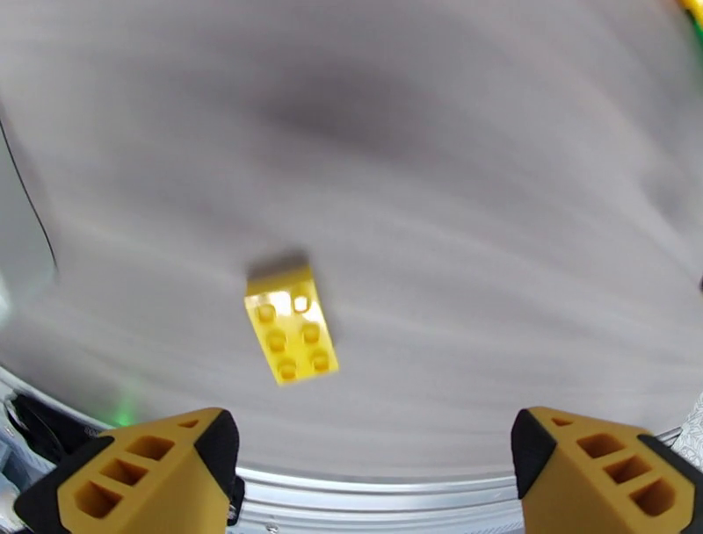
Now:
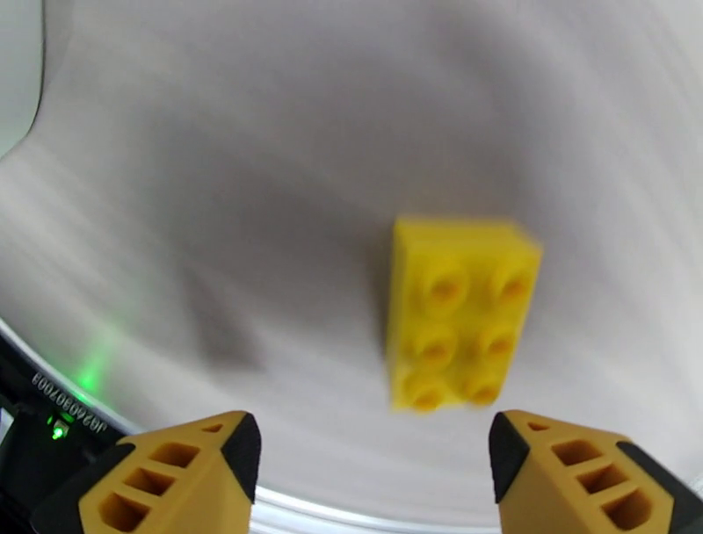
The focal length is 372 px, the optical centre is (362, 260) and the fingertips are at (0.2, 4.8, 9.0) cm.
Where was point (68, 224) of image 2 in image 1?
[88, 325]
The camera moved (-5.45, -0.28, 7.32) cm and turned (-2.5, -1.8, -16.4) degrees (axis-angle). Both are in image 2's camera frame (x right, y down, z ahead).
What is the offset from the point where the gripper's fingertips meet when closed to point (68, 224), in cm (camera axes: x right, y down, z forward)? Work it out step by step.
In image 1: (88, 325)
Lens distortion: too large to triangulate
Estimated depth ≈ 8.3 cm
Right of the camera ≈ -8.9 cm
Down from the camera ≈ -1.1 cm
Offset = (right, down, depth) - fingertips = (-8.9, -1.1, 8.3) - (0.2, 4.8, 9.0) = (-9.1, -5.9, -0.7) cm
Between the fingers? no
